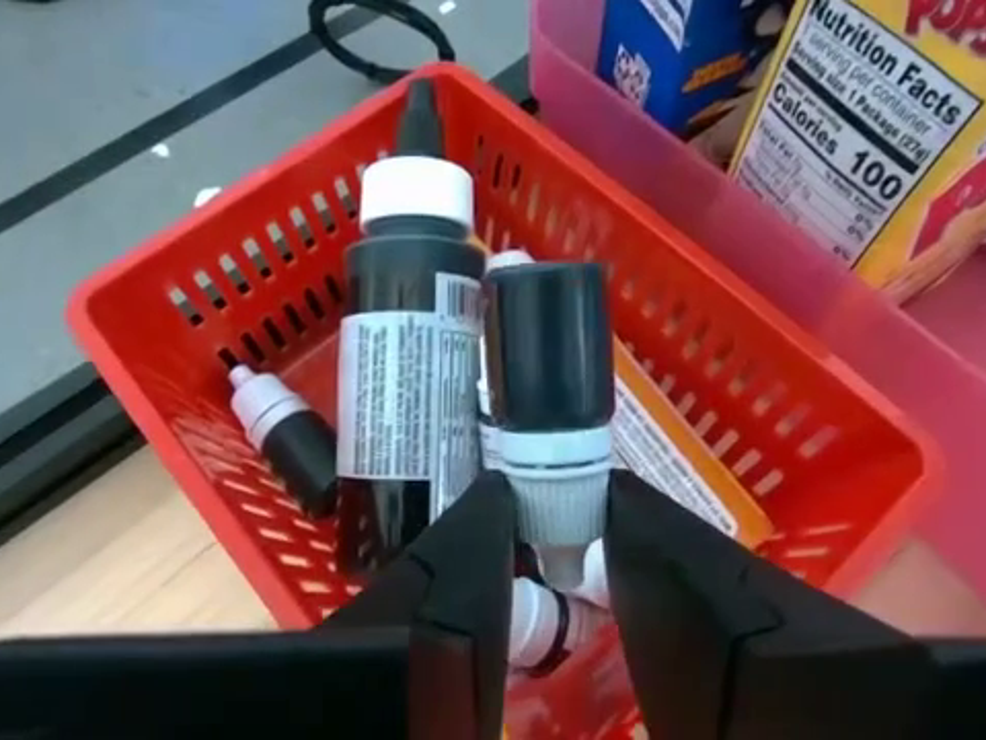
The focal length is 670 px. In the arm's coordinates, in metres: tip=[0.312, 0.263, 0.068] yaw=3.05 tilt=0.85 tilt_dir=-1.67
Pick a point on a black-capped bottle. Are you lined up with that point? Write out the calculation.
Black-capped bottle: at (547, 391)
Going straight down, the gripper lands at: (553, 492)
Offset right in the image ≈ -0.003 m
Offset up in the image ≈ 0.008 m
Image right, in the arm's axes = (cos(yaw), sin(yaw)) = (cos(3.05), sin(3.05)) = (-0.996, 0.091)
Image up, in the arm's axes = (-sin(yaw), cos(yaw)) = (-0.091, -0.996)
Move = offset right × image right + offset up × image up = -0.003 × (-0.996, 0.091) + 0.008 × (-0.091, -0.996) = (0.002, -0.008) m
New position = tip + move = (0.312, 0.263) + (0.002, -0.008) = (0.314, 0.255) m
Length of the move = √(0.002² + (-0.008)²) = 0.008 m
Lined up (within 0.02 m)? 0.008 < 0.02, so yes
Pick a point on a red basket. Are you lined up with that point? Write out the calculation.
Red basket: at (241, 309)
Going straight down, the gripper lands at: (553, 492)
Offset right in the image ≈ -0.075 m
Offset up in the image ≈ 0.063 m
Image right, in the arm's axes = (cos(yaw), sin(yaw)) = (cos(3.05), sin(3.05)) = (-0.996, 0.091)
Image up, in the arm's axes = (-sin(yaw), cos(yaw)) = (-0.091, -0.996)
Move = offset right × image right + offset up × image up = -0.075 × (-0.996, 0.091) + 0.063 × (-0.091, -0.996) = (0.069, -0.070) m
New position = tip + move = (0.312, 0.263) + (0.069, -0.070) = (0.381, 0.193) m
Length of the move = √(0.069² + (-0.070)²) = 0.098 m
Lined up (within 0.02 m)? 0.098 ≥ 0.02, so no
